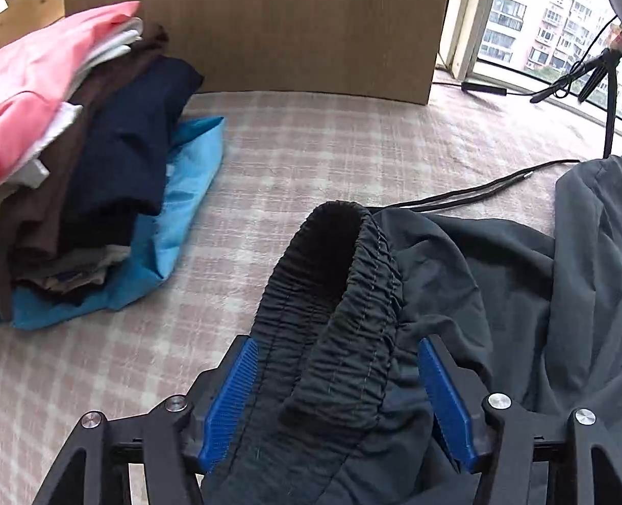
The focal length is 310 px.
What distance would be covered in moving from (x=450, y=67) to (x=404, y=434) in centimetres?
51.9

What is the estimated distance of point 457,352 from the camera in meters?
0.165

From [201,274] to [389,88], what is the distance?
31.1cm

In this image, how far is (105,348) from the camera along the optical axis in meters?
0.201

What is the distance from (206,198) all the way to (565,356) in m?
0.329

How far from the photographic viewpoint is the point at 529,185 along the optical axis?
0.926 feet

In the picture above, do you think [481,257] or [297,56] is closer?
[481,257]

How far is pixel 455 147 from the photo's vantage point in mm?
312

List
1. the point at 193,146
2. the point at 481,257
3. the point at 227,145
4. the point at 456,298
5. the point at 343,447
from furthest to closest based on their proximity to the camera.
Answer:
the point at 227,145 > the point at 193,146 > the point at 481,257 > the point at 456,298 > the point at 343,447

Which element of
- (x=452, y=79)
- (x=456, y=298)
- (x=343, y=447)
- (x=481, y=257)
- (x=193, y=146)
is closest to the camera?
(x=343, y=447)

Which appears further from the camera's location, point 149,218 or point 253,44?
point 253,44

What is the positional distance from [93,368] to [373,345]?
21.4cm

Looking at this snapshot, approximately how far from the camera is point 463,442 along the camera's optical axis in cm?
5.8

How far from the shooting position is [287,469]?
14.3 centimetres

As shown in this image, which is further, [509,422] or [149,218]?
[149,218]

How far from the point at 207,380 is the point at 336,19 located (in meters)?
0.378

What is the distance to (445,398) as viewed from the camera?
0.248 feet

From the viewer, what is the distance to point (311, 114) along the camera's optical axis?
0.342 m

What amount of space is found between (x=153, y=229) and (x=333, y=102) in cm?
26.0

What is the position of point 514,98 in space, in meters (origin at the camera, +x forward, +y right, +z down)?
(0.395, 0.332, -0.261)

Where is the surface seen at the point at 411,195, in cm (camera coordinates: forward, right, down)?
(27.1, 9.1, -5.2)

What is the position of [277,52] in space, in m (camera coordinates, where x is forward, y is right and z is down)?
(0.332, -0.047, -0.248)

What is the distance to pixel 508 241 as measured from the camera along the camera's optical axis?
0.714ft
